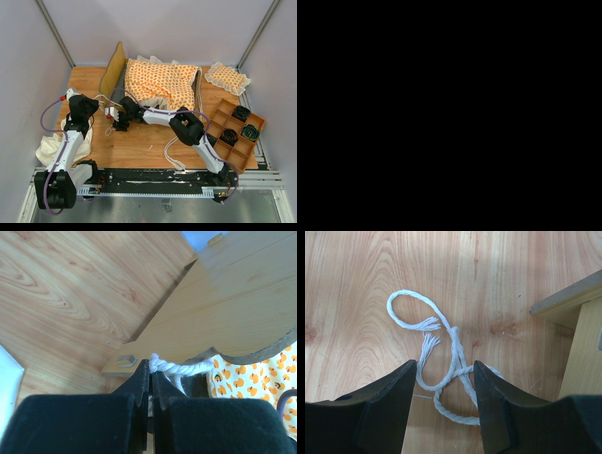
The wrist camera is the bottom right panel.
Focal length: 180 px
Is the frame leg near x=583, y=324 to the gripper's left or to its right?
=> right
